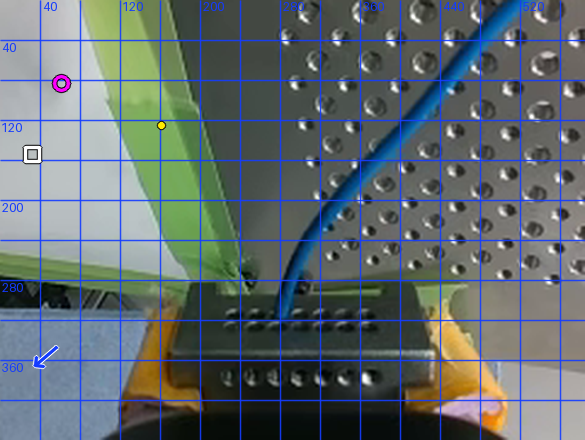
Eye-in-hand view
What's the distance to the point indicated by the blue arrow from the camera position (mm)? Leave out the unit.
472
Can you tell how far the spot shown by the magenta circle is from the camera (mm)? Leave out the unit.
328
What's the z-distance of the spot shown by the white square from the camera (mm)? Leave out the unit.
372
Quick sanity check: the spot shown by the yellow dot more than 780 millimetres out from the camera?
No.
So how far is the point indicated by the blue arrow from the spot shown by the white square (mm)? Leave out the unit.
166
